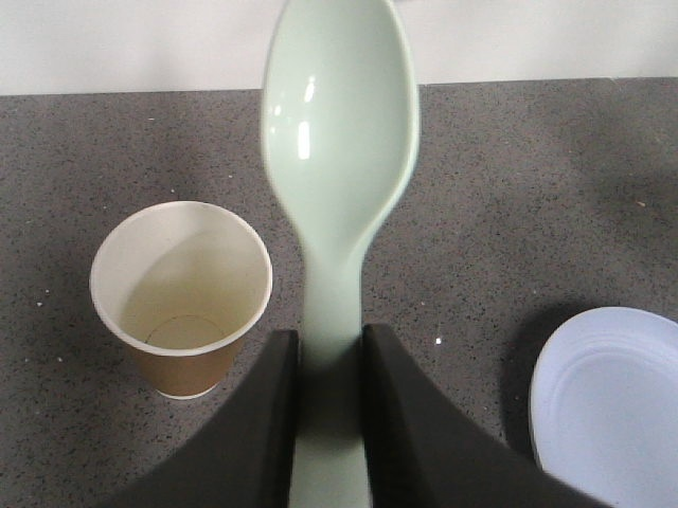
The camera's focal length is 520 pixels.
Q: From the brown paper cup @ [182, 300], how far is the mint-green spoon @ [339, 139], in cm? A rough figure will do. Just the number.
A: 26
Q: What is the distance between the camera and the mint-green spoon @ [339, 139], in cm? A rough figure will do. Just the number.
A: 12
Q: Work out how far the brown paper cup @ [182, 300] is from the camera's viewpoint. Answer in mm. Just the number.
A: 353
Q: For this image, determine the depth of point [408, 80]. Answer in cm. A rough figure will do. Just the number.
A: 12
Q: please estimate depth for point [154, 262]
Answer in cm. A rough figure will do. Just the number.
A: 30
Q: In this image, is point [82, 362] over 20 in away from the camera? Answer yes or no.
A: no
